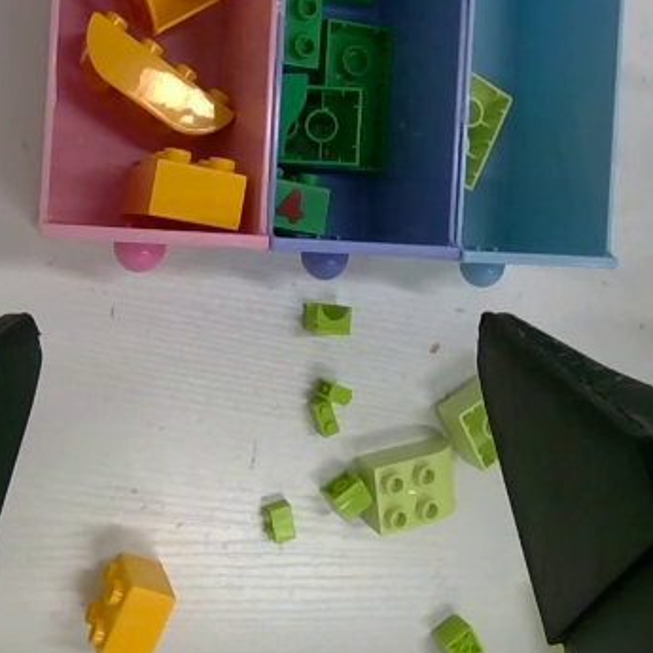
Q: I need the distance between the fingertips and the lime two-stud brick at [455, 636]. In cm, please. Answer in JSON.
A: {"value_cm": 27.8}
